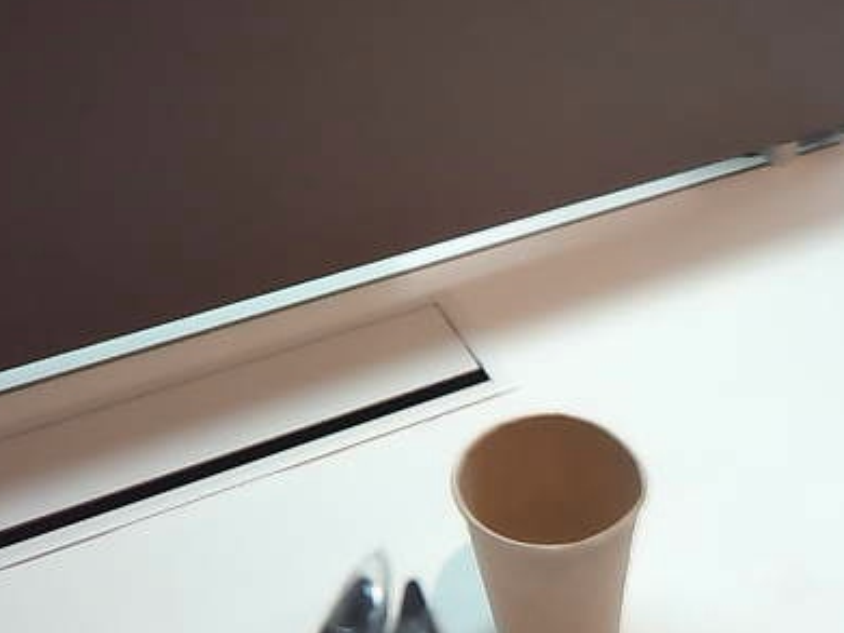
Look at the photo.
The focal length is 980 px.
### how much further does the gripper need to advance to be level with the tan paper cup
Measure in centimetres.
Looks like 25.4 centimeters.

### Relative to the gripper, how far over to the left or right is the tan paper cup (centimetres)?
3.8 centimeters to the right to line up with the tan paper cup.

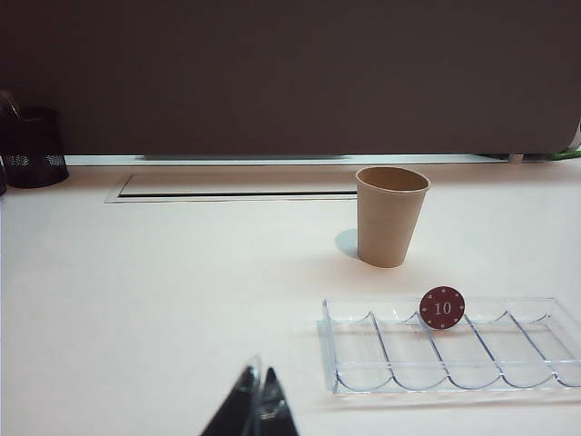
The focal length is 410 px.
### how much further does the gripper need to advance to be level with the tray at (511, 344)
Measure in centimetres.
Looks like 18.3 centimeters.

### Relative to the gripper, how far over to the left or right is the tray (centimetres)?
18.1 centimeters to the right to line up with the tray.

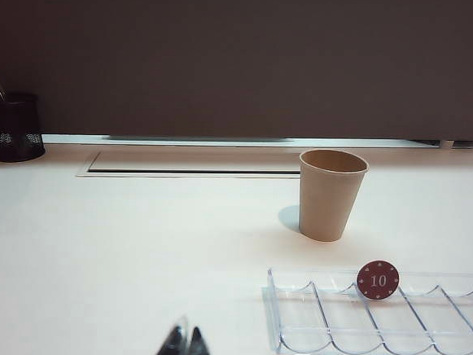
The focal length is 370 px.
### how much further does the gripper need to advance to be level with the red chip
Measure in centimetres.
Looks like 19.9 centimeters.

### Relative to the gripper, how far over to the left or right is the tan paper cup (centimetres)?
12.5 centimeters to the right to line up with the tan paper cup.

